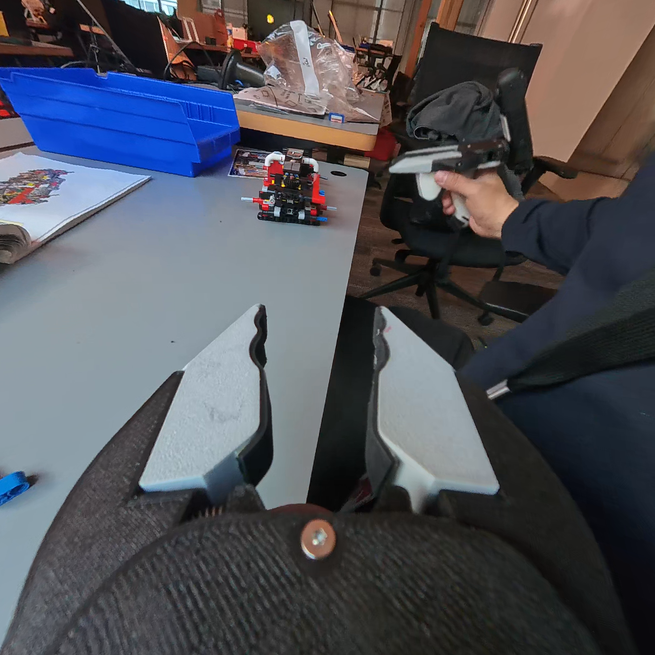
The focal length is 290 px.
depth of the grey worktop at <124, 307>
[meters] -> 0.241
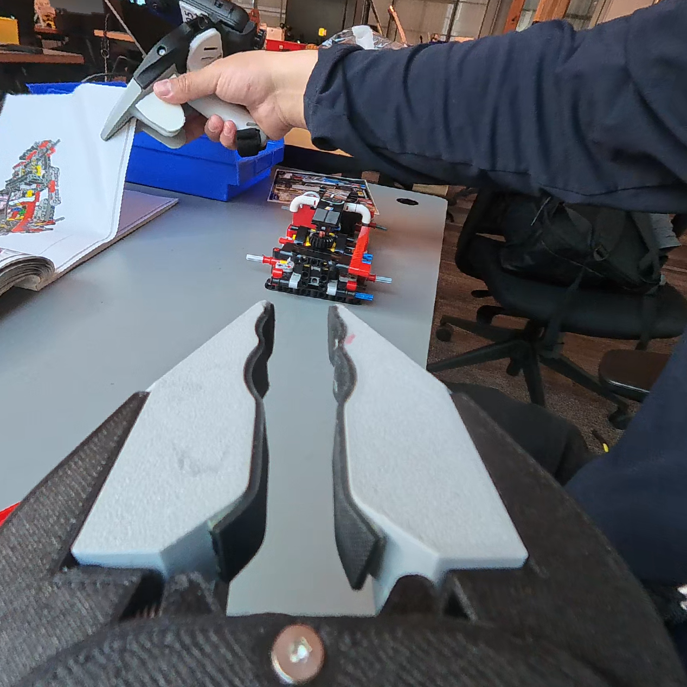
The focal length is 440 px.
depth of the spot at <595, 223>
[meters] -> 1.034
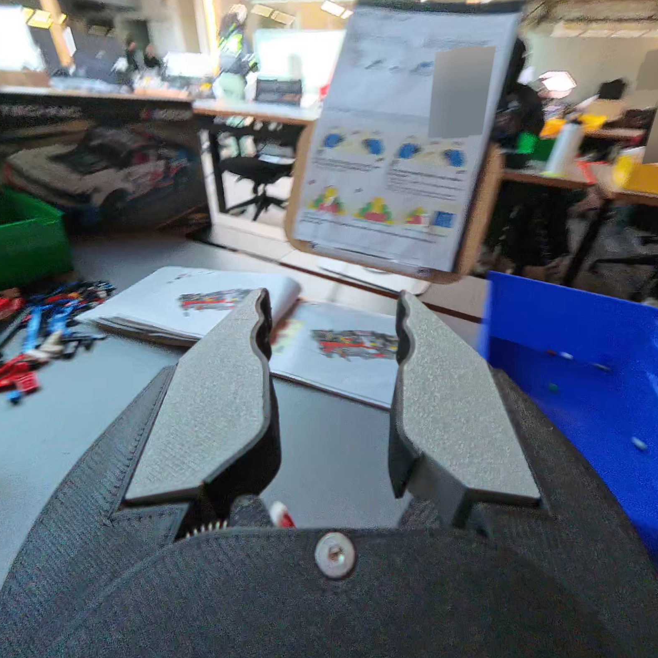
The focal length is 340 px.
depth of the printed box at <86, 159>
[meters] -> 0.680
